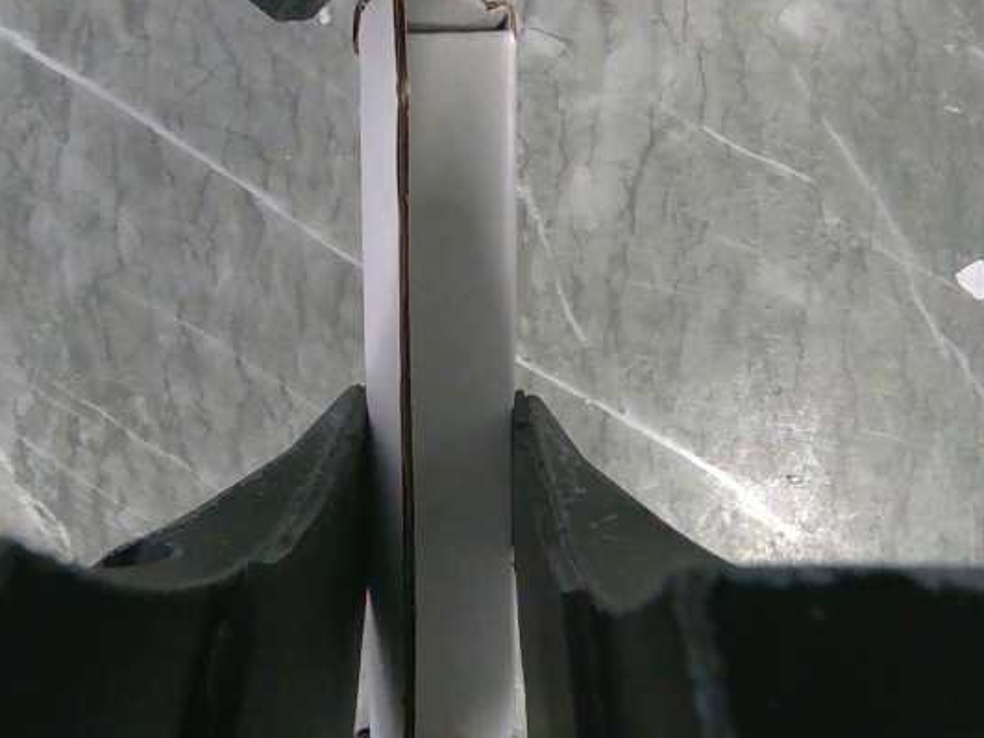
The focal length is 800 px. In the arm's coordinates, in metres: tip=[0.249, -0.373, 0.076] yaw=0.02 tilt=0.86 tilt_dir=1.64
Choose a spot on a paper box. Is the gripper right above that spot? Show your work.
Paper box: at (450, 235)
Spot straight below the gripper: (449, 407)
Gap right in the picture ≈ 0.002 m
Gap up in the picture ≈ 0.031 m
Picture right, in the arm's axes = (cos(yaw), sin(yaw)) = (cos(0.02), sin(0.02)) = (1.000, 0.020)
Picture up, in the arm's axes = (-sin(yaw), cos(yaw)) = (-0.020, 1.000)
Move = gap right · picture right + gap up · picture up = 0.002 · (1.000, 0.020) + 0.031 · (-0.020, 1.000) = (0.001, 0.031) m
Goal = tip + move = (0.249, -0.373) + (0.001, 0.031) = (0.250, -0.342) m
Distance to move = √(0.001² + 0.031²) = 0.031 m
Lined up (within 0.02 m)? 0.031 ≥ 0.02, so no
